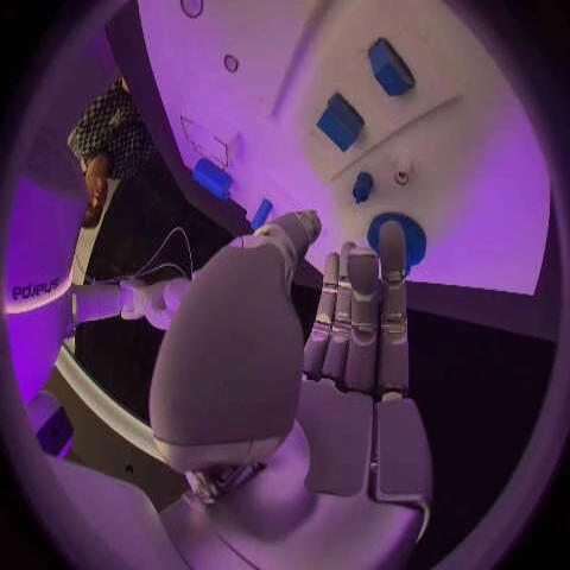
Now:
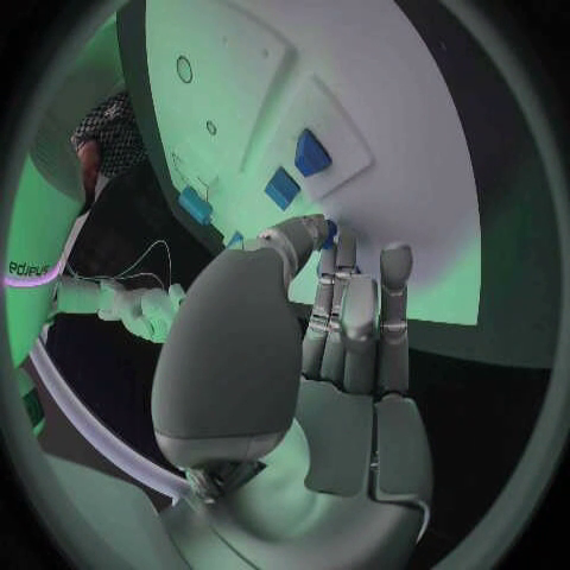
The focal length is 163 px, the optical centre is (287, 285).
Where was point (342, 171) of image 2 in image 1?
[428, 97]
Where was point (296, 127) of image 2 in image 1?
[364, 37]
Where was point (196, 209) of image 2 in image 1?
[213, 182]
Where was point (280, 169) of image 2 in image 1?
[337, 97]
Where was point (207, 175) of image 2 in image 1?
[226, 132]
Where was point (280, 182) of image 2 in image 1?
[339, 114]
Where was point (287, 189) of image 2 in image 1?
[351, 120]
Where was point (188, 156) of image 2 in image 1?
[200, 114]
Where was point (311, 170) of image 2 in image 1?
[399, 86]
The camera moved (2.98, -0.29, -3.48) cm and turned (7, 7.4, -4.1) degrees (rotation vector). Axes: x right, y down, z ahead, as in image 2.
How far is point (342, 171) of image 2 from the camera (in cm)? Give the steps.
In image 1: (428, 97)
Lens distortion: too large to triangulate
Depth by eye ≈ 8.9 cm
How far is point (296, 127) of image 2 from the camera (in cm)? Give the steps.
In image 1: (364, 37)
Lens distortion: too large to triangulate
Depth by eye ≈ 8.3 cm
